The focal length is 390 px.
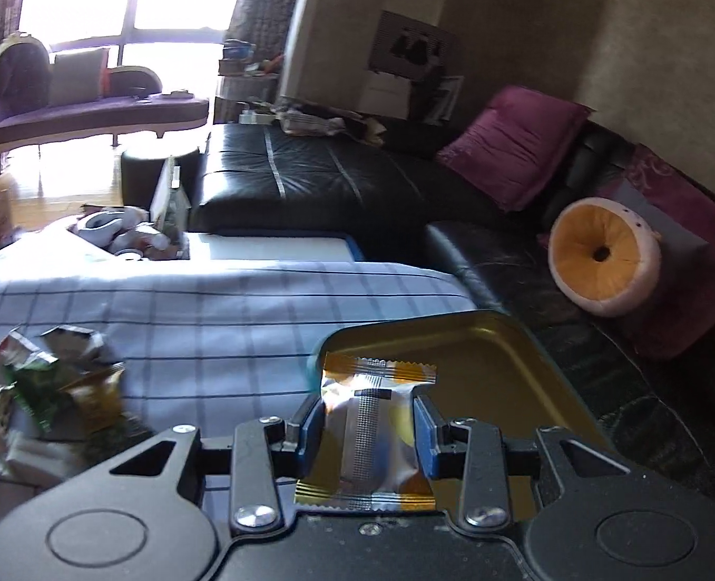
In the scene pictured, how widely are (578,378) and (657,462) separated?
0.247 metres

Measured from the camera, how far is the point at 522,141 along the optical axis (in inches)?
57.02

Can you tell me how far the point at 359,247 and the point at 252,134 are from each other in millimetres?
854

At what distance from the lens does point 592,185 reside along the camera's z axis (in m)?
1.312

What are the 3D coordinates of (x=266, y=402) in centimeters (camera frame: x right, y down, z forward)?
(-6.3, 7.6, 26.1)

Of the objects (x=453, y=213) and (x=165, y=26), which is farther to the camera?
(x=165, y=26)

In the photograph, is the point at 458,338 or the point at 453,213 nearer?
the point at 458,338

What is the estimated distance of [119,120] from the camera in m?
1.755

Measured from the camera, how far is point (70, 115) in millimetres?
1579

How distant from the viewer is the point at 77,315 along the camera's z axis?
264mm

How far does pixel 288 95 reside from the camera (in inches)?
69.04

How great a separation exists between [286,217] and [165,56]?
197.0 cm

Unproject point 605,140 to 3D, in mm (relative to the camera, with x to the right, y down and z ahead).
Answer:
(974, -613, 1265)

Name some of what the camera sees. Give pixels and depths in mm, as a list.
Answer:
- checked cloth [216, 321]: 305 mm
- silver-and-orange sachet [369, 421]: 131 mm
- gold tin [474, 352]: 338 mm

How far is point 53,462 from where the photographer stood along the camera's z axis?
0.161 metres

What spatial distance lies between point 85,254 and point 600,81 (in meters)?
1.973

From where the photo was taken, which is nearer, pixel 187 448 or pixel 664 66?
pixel 187 448

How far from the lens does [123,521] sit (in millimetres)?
51
